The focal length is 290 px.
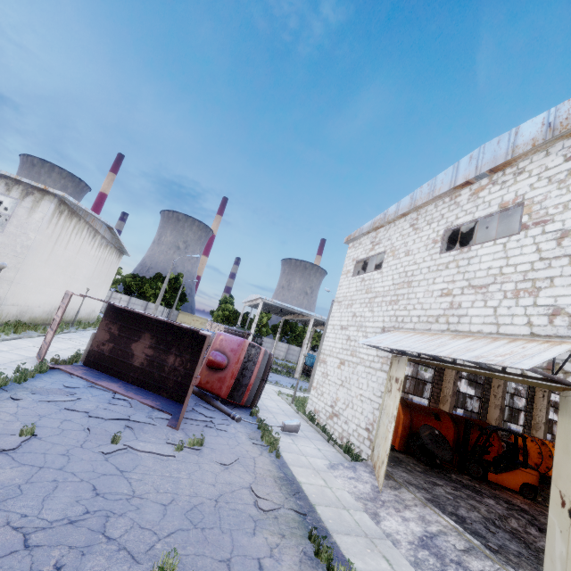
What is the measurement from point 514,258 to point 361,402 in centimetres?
782

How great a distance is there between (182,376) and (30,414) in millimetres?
4987

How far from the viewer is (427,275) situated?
436 inches

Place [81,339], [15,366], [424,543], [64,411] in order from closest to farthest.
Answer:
1. [424,543]
2. [64,411]
3. [15,366]
4. [81,339]

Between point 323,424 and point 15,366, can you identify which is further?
point 323,424

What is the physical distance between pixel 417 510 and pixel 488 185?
10.3 meters

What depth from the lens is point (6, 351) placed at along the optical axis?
11914 mm

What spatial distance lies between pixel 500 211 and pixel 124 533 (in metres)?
12.2

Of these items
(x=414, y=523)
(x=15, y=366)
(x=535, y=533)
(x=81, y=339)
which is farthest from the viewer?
(x=81, y=339)

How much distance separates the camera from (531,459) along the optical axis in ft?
52.9

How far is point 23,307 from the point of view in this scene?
17172mm

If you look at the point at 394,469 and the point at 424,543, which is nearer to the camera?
the point at 424,543

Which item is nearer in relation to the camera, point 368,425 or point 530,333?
point 530,333

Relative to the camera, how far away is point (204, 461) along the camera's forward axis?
767cm

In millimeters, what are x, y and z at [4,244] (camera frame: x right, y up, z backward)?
(-15251, 2248, -15469)

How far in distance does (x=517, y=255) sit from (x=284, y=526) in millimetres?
9020

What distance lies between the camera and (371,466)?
10172 mm

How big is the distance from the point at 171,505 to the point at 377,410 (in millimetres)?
8106

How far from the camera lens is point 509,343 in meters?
6.93

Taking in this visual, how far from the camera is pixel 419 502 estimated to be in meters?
8.19

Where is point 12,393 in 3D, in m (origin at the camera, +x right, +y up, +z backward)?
(-7.91, -3.14, -8.26)

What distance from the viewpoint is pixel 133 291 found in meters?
50.5

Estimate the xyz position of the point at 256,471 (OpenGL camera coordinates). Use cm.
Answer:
(-81, -520, -798)
